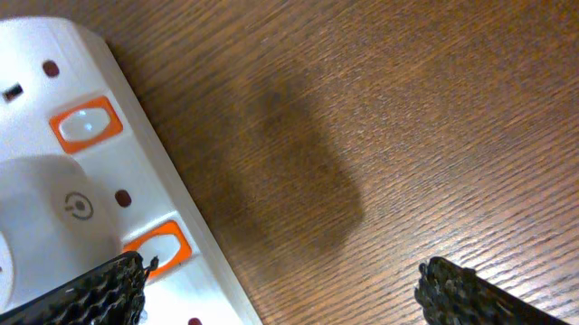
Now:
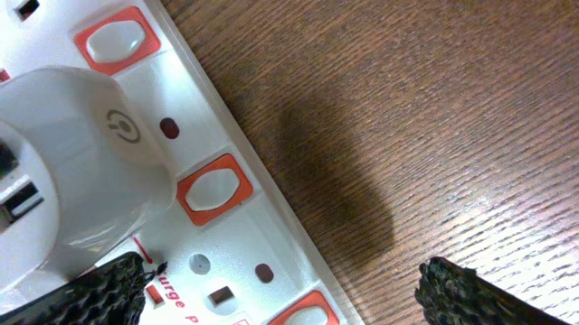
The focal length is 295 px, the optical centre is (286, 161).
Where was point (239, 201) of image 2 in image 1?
[179, 262]
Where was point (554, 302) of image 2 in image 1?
out of view
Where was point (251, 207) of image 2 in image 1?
[189, 268]
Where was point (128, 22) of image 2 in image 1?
[97, 109]
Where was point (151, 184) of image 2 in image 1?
[97, 254]
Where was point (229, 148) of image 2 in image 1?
[173, 215]
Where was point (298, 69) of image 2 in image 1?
[242, 146]
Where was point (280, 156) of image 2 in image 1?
[223, 218]
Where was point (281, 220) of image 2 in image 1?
[215, 279]
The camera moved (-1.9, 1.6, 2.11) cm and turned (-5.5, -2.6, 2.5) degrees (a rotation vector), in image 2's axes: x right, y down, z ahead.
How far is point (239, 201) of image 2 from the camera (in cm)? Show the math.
Match in image 1: (179, 262)
Lens distortion: small
Corrected for the turn = (179, 262) rotated by (5.5, 2.6, -2.5) degrees = (200, 234)
Parallax in x = 200 - 239 = -39 px
Pixels from centre = 200 - 286 = -86 px
Depth = (focal length * move right - pixels from centre * move ahead) / parallax = (295 * (-1.9) - (-86) * 2.11) / (-39) = (-560.5 - (-181.46)) / (-39) = -379.04 / (-39) = 9.7 cm
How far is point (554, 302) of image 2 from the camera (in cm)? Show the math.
Match in image 1: out of view, so can't triangulate
Depth ≈ 10.8 cm
